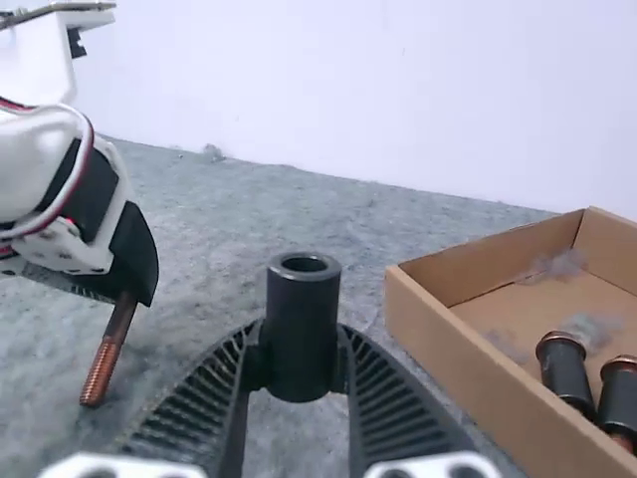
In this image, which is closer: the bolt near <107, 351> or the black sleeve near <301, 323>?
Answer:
The black sleeve, I think.
